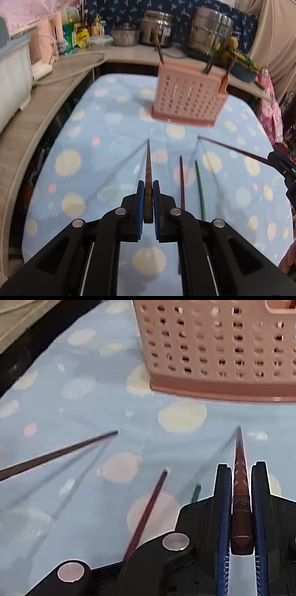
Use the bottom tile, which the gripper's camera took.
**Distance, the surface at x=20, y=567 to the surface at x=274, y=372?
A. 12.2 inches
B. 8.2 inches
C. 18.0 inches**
A

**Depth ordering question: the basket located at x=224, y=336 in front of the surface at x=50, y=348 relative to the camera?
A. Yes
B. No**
A

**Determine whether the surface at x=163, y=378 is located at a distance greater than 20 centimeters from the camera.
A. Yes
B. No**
A

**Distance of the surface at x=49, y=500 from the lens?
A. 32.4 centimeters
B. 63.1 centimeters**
A

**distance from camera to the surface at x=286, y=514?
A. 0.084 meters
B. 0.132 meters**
A

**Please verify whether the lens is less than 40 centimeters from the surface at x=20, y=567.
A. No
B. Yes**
B

